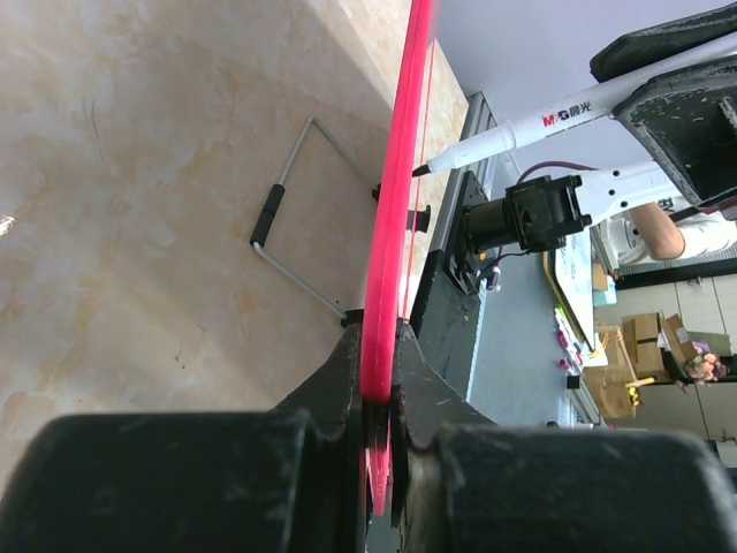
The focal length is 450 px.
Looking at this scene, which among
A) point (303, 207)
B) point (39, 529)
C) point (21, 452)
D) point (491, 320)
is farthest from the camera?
point (491, 320)

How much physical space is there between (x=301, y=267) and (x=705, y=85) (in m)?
0.275

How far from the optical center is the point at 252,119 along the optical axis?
0.337 metres

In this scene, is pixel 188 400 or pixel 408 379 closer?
pixel 408 379

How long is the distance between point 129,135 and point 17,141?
5.6 cm

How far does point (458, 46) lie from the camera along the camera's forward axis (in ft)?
2.420

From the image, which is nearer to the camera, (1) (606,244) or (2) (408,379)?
(2) (408,379)

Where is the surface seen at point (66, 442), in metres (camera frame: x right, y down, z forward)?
(-0.023, 0.013, 0.034)

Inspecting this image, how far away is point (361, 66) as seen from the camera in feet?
1.571

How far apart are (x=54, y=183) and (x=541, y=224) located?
1.526 ft

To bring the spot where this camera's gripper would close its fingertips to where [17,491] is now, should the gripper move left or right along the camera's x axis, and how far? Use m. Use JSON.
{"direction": "left", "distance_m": 0.026}

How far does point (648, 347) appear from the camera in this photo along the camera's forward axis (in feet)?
10.988

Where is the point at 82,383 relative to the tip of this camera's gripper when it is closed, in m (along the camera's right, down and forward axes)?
(-0.143, 0.032, 0.067)

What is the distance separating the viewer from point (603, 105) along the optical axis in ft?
0.460

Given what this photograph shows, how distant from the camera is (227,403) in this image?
0.916 feet

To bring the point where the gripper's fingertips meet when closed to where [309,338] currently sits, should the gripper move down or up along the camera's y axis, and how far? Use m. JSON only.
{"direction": "down", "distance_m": 0.028}

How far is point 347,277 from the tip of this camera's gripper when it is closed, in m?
0.250

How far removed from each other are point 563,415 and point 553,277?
0.867 feet

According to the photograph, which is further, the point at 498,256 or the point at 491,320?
the point at 498,256

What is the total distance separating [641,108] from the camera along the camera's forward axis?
0.440 feet

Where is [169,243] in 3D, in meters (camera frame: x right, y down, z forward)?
(-0.121, -0.020, 0.266)

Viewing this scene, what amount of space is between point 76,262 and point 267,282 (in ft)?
0.406

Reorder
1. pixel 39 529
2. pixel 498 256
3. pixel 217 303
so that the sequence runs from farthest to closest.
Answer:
pixel 498 256 → pixel 217 303 → pixel 39 529

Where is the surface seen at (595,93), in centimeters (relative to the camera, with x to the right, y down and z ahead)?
(7.0, -5.8, 14.0)

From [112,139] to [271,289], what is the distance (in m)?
0.135

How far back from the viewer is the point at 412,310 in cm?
49.0

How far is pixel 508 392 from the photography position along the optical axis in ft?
2.117
